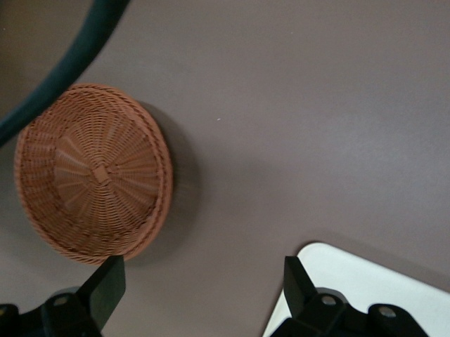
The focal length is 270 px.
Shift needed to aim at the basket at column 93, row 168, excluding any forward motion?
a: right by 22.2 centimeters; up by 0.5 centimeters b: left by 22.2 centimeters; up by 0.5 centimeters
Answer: b
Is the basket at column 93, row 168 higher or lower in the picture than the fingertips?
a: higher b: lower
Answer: a
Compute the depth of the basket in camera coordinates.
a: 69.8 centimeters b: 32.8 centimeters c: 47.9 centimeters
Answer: c
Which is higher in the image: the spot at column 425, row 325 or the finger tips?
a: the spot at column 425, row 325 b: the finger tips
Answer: b
